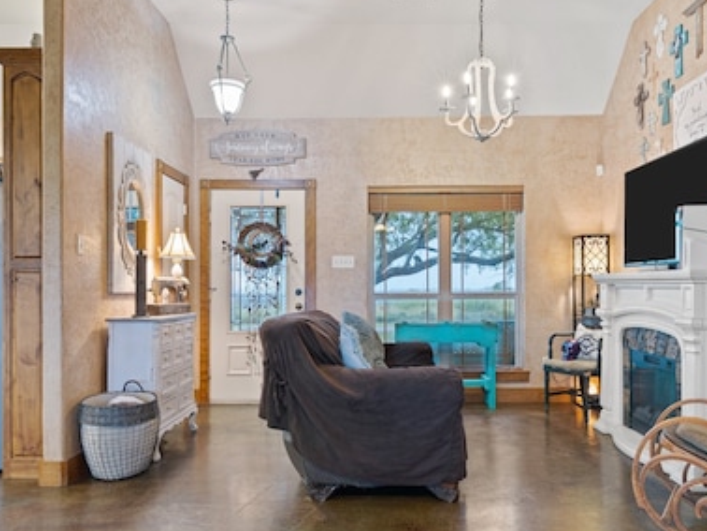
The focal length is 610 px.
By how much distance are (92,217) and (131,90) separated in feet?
3.81

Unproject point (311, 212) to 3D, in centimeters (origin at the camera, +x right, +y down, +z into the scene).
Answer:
(-40, -51, 595)

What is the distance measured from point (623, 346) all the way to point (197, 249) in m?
3.88

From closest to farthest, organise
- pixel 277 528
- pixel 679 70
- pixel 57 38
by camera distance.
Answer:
pixel 277 528, pixel 57 38, pixel 679 70

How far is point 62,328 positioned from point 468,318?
3.80 m

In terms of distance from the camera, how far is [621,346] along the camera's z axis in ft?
14.5

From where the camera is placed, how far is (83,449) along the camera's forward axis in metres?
3.68

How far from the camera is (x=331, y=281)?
5.94 m

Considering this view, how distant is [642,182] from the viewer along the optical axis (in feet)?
14.4

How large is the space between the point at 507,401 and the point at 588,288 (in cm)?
132

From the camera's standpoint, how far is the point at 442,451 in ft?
10.4

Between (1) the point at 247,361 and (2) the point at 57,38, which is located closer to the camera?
(2) the point at 57,38

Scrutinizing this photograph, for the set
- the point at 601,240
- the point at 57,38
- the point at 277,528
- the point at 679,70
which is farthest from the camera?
the point at 601,240

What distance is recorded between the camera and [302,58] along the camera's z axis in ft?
18.4

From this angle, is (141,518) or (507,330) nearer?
(141,518)

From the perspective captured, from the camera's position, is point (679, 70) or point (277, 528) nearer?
point (277, 528)

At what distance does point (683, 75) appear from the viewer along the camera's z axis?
426 centimetres

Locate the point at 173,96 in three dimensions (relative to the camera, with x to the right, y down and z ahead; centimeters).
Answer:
(-157, -148, 546)

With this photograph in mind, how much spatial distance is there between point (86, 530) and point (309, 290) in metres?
3.31

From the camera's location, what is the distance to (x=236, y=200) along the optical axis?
19.7 feet

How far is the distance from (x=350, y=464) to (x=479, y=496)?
2.40ft

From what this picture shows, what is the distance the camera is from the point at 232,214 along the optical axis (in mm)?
6010

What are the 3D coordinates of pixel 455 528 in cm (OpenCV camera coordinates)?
(48, 124, 284)
